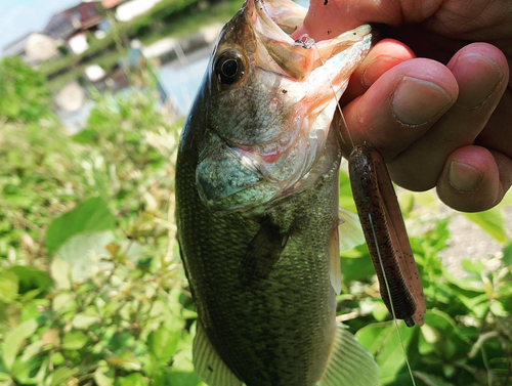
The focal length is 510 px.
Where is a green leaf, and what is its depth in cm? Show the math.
Position in the image: (79, 223)
Edge pixels: (46, 240), (108, 208)
Span in pixels = √((108 - 46)² + (240 - 208)²) = 70 px
Actual span ≈ 6.0 cm
Depth = focal length · actual span / span in pixels = 510 · 6.0 / 70 = 43.7 cm
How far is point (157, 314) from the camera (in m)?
0.373
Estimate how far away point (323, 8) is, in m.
0.275
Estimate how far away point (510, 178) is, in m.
0.309
